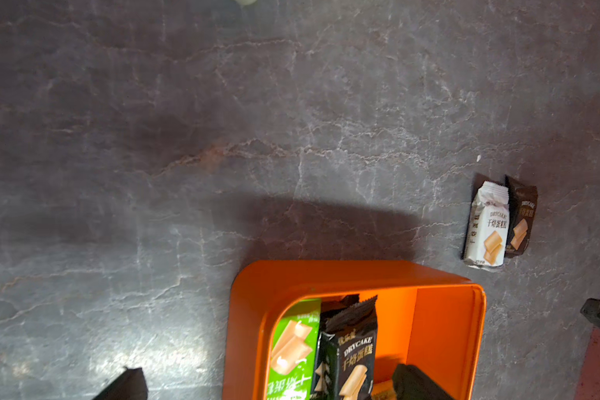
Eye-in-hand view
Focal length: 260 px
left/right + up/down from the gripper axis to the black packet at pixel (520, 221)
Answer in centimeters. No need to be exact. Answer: 28 to the right, 4 down
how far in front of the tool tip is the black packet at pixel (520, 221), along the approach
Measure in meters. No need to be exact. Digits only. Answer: 0.20
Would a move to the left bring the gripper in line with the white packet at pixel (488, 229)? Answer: no
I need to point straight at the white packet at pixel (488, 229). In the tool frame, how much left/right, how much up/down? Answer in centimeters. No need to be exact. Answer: 22 to the right, 3 down
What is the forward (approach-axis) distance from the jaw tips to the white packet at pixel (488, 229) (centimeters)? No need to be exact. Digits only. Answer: 18
